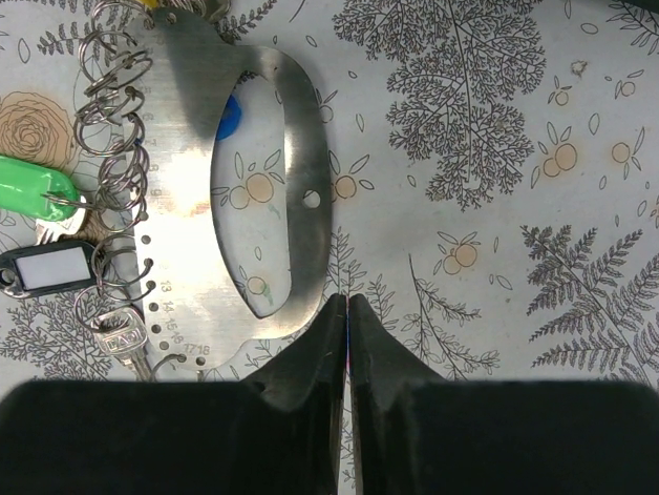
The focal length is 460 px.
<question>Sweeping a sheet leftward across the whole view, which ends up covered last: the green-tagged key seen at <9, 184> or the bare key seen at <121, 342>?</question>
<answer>the green-tagged key</answer>
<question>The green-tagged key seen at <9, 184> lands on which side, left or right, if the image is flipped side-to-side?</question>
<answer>right</answer>
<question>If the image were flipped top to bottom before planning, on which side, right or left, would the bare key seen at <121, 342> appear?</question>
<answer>left</answer>
